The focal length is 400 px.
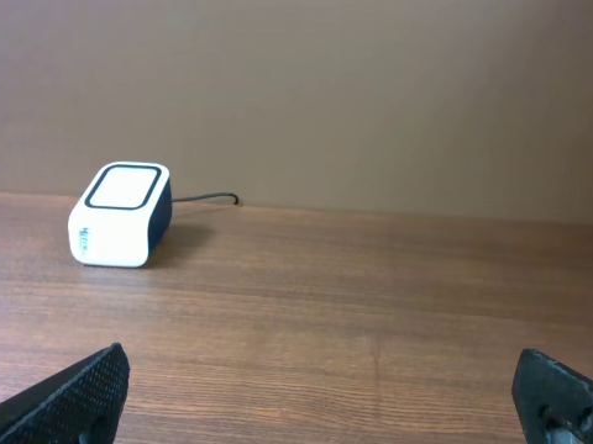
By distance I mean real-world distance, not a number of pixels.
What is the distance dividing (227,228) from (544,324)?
0.403 m

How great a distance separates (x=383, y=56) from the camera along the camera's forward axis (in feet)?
1.744

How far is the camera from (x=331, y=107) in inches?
22.37

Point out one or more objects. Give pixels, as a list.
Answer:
- dark cable [208,196]

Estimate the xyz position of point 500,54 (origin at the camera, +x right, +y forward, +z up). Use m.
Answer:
(0.275, 0.519, 0.225)

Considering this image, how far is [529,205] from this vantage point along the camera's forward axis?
61.1cm

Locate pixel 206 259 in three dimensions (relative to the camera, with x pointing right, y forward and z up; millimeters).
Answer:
(-107, 493, -46)

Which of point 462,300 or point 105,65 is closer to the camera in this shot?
point 462,300

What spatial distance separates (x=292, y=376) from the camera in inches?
13.00

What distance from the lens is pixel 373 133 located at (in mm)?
580

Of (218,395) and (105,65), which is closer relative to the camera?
(218,395)

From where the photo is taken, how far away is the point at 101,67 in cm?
56.6

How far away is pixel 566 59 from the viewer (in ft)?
1.689

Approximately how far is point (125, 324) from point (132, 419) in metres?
0.110

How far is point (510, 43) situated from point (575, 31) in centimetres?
8.3

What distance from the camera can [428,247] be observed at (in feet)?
1.762

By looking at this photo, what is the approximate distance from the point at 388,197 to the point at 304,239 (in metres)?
0.167
